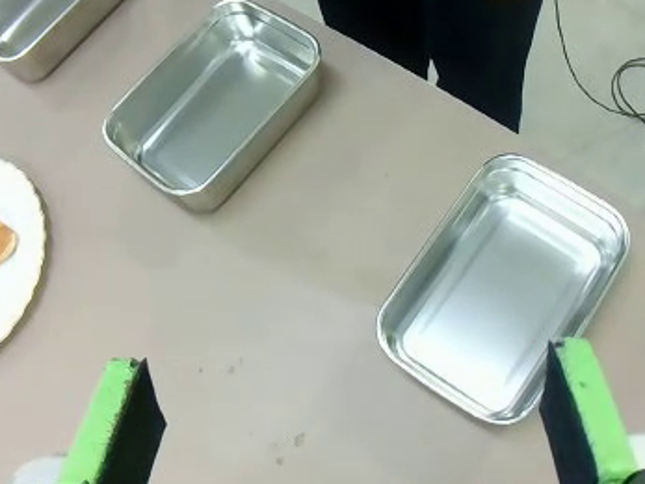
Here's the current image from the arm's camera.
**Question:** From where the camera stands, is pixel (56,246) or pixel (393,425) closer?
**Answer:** Pixel (393,425)

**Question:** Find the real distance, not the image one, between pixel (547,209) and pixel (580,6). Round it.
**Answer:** ~140 centimetres

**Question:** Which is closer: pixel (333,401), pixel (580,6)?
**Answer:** Pixel (333,401)

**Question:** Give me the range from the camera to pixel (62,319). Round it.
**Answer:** ~57 centimetres

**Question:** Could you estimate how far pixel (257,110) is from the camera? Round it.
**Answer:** ~61 centimetres

